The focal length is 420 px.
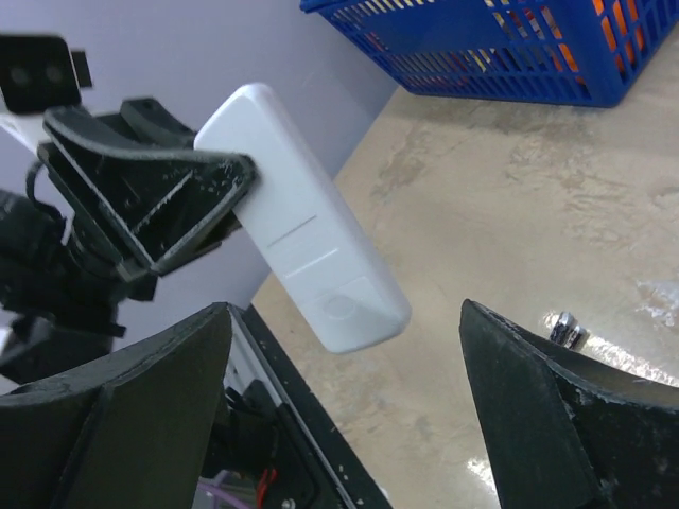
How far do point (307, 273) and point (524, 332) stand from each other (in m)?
0.113

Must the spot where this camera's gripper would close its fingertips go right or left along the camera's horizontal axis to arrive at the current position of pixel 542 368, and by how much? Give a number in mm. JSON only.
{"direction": "right", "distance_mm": 42}

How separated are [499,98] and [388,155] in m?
0.175

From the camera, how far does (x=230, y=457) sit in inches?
16.92

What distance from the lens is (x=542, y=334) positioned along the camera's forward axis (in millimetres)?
341

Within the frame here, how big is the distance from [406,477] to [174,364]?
325mm

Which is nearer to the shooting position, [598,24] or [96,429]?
[96,429]

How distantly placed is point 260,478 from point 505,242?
368 mm

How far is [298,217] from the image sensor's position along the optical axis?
0.189m

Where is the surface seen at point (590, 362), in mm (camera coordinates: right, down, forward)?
(53, 22, 90)

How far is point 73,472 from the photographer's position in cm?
6.5

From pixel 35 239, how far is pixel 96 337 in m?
0.081

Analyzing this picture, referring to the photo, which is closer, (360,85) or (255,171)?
(255,171)

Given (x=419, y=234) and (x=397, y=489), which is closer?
(x=397, y=489)

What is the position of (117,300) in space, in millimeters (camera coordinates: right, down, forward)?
(-174, 30, 312)

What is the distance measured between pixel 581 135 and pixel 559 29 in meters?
0.114

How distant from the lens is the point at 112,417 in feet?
0.245

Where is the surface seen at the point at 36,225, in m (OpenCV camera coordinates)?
(-0.199, -0.023, 0.264)

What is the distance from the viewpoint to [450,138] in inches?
21.07

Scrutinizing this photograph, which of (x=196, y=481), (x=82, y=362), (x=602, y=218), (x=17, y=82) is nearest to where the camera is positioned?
(x=196, y=481)

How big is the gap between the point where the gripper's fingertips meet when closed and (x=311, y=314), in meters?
0.064

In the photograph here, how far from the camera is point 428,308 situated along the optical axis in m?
0.435

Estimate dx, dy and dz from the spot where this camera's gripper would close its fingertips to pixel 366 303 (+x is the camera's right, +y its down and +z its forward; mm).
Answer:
(10, 2, 43)

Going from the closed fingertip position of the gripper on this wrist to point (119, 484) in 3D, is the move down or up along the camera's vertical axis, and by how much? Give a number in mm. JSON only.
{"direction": "down", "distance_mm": 24}

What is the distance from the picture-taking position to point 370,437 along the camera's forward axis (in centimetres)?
41.0

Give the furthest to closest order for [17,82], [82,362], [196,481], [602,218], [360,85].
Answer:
1. [360,85]
2. [602,218]
3. [82,362]
4. [17,82]
5. [196,481]

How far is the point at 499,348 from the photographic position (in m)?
0.110
